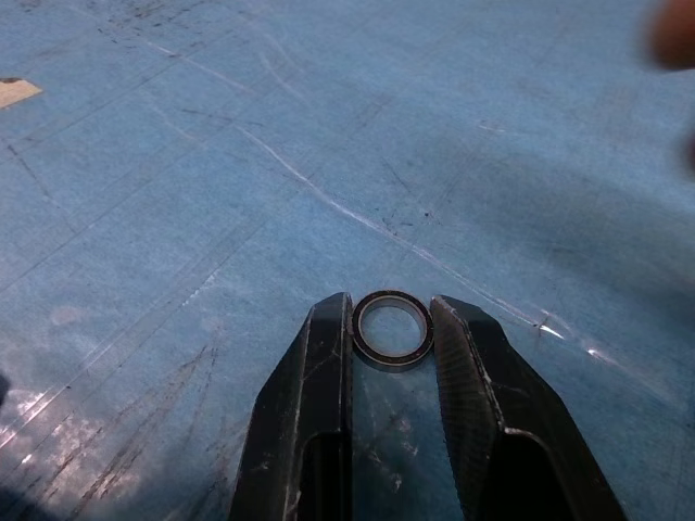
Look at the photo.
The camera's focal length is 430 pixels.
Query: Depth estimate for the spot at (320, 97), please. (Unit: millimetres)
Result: approx. 165 mm
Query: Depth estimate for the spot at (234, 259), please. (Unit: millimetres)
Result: approx. 116 mm
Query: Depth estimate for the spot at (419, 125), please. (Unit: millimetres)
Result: approx. 158 mm
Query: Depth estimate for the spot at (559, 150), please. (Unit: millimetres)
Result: approx. 157 mm
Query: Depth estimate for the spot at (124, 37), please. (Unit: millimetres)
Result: approx. 181 mm
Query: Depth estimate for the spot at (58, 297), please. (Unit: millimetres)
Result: approx. 105 mm
